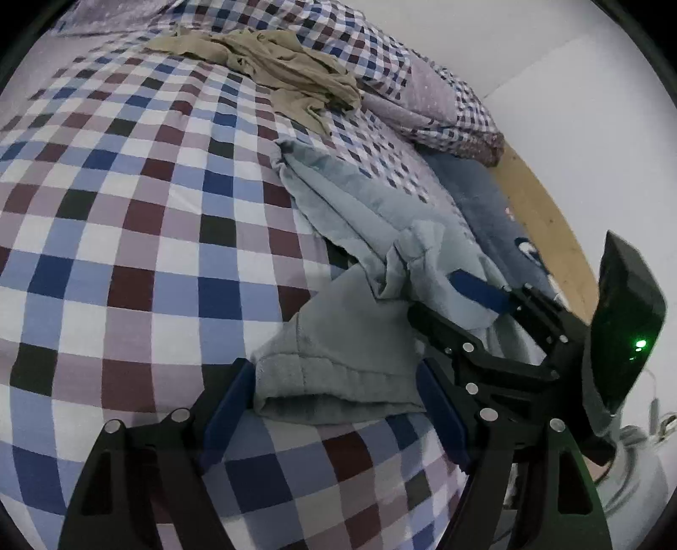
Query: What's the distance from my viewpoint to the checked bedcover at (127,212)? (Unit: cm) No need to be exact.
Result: 11 centimeters.
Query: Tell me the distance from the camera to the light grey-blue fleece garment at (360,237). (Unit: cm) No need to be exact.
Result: 20 centimeters.
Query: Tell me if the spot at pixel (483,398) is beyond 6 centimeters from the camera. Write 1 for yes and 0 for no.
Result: 1
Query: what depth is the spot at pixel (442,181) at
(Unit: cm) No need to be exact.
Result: 86 centimeters.
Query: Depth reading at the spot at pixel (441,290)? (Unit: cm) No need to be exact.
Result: 16 centimeters.
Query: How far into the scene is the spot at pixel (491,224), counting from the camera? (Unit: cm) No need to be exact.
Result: 75 centimeters.
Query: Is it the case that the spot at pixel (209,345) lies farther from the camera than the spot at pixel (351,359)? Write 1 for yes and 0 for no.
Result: 0
